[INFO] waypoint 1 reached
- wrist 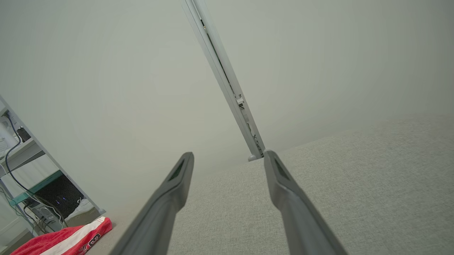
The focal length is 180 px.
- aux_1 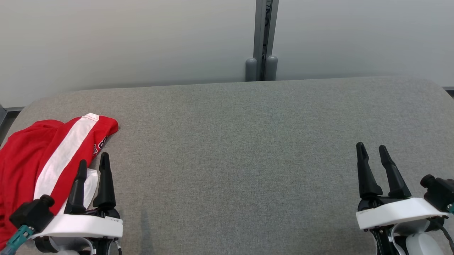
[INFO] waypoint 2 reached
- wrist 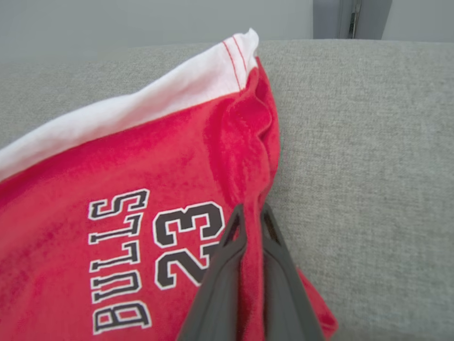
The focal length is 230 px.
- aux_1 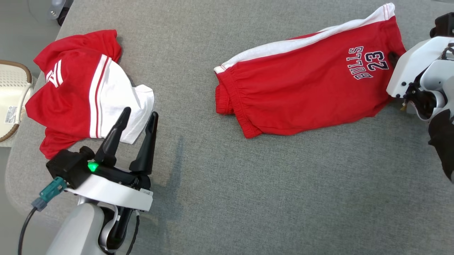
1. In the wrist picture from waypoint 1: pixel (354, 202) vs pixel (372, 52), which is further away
Pixel (372, 52)
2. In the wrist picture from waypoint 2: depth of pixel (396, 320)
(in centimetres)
About 7.0 cm
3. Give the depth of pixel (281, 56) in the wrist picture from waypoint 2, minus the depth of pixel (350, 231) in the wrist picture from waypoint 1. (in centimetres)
-4.9 cm
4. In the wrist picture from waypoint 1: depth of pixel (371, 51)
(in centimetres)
About 54.6 cm
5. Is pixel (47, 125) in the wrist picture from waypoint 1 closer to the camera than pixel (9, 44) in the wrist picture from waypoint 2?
No
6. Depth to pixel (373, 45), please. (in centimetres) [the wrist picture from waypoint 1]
About 53.8 cm
